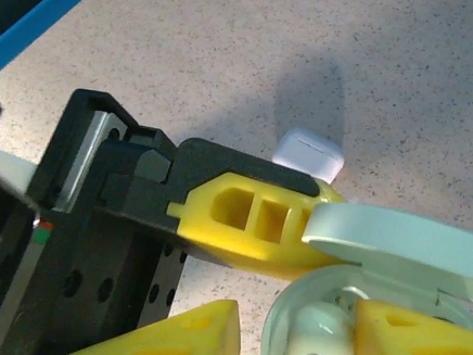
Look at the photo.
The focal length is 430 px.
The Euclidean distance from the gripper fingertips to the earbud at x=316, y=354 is 0.8 centimetres.
